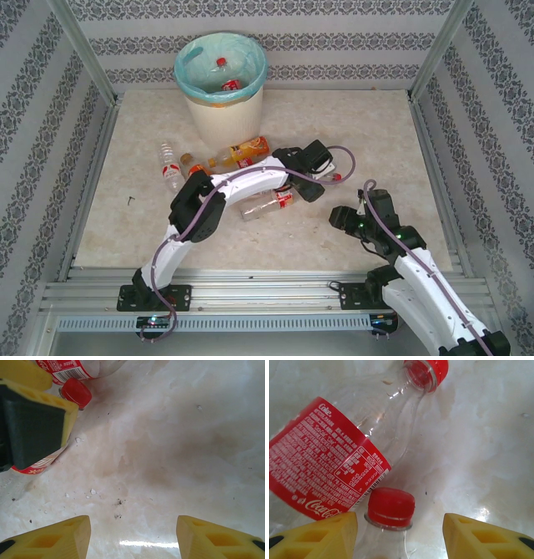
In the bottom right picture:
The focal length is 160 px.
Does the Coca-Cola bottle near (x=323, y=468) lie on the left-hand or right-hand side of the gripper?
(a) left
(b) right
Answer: (a) left
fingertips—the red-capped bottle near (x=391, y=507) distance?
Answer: 0.4 inches
